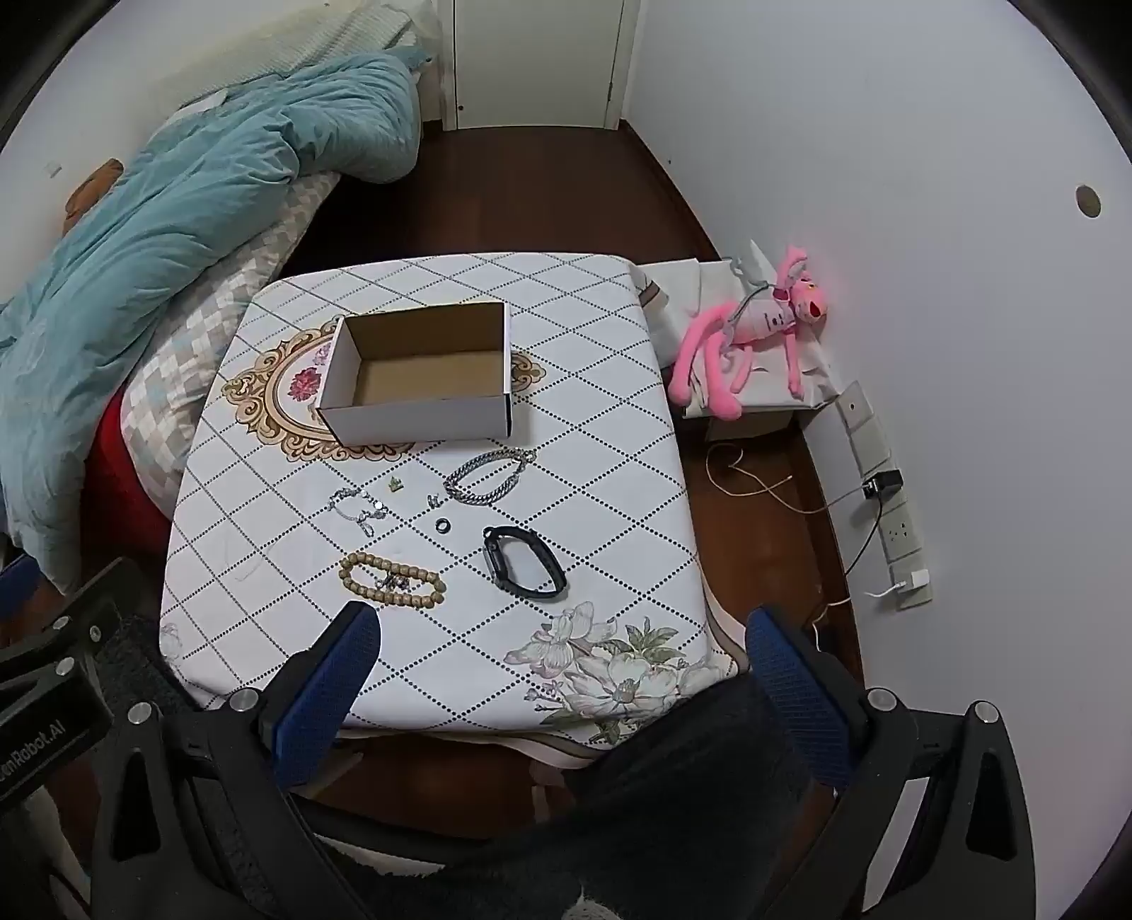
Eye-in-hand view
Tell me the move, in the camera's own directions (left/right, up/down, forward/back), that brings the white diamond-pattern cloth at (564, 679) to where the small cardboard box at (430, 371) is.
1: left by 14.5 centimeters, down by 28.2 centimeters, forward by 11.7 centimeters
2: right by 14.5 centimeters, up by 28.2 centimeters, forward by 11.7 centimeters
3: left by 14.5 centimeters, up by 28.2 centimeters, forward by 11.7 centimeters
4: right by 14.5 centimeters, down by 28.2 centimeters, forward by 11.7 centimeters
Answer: 3: left by 14.5 centimeters, up by 28.2 centimeters, forward by 11.7 centimeters
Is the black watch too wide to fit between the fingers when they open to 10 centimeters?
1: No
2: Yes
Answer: 1: No
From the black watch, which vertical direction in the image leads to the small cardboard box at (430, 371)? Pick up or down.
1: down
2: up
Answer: 2: up
